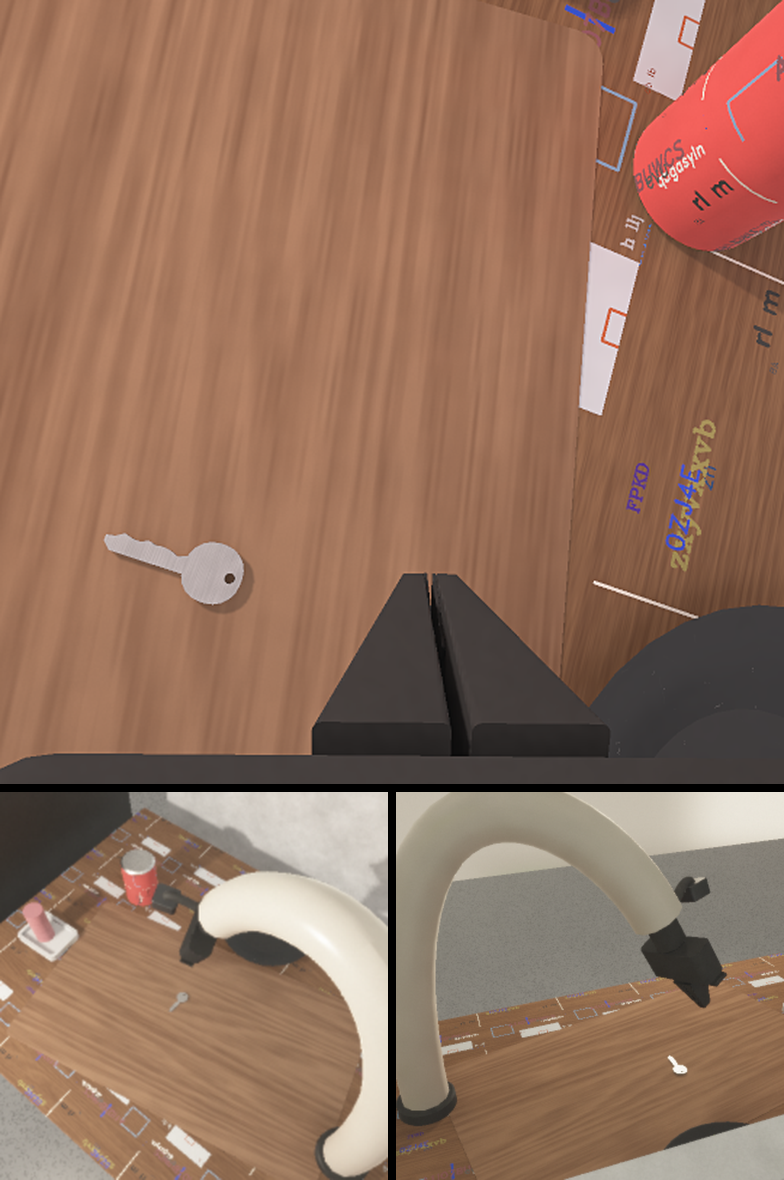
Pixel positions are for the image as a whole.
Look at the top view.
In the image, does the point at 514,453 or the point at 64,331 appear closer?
the point at 64,331

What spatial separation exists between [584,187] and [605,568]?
0.177 meters

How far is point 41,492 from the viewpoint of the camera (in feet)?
0.874

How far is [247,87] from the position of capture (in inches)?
12.35

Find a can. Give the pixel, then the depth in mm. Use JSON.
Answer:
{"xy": [783, 121], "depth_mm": 264}

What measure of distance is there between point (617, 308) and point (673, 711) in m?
0.176

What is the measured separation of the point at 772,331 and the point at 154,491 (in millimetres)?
296

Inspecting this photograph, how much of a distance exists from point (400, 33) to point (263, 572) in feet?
0.814

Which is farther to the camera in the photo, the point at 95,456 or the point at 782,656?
the point at 782,656

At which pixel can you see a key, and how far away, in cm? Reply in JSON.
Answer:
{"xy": [192, 568], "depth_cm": 27.0}

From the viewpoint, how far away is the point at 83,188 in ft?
0.951

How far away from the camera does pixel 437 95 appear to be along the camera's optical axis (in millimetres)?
335

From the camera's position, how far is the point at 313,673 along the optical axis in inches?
10.90

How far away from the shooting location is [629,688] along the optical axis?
28.5cm

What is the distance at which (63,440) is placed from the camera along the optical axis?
0.271 m

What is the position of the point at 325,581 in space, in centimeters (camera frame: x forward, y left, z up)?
(28.4, 2.6, -7.4)

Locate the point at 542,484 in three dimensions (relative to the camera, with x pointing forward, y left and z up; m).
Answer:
(0.312, -0.065, -0.040)

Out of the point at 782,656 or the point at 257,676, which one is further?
the point at 782,656

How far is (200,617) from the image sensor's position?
0.271 metres
